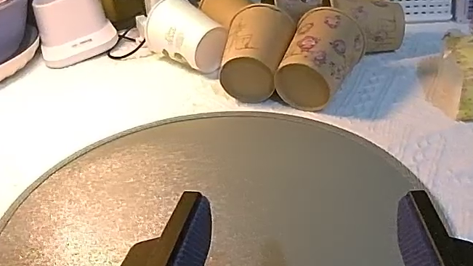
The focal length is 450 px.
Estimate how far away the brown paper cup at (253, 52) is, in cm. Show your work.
Actual span ≈ 10.1 cm
Opposite edges: (237, 99), (270, 4)
Span in pixels = sqrt((270 - 237)^2 + (99 - 4)^2) = 101 px
Depth = focal length * actual span / span in pixels = 450 * 10.1 / 101 = 45.0 cm
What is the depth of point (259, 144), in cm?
35.4
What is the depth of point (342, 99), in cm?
41.5
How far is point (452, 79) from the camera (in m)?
0.377
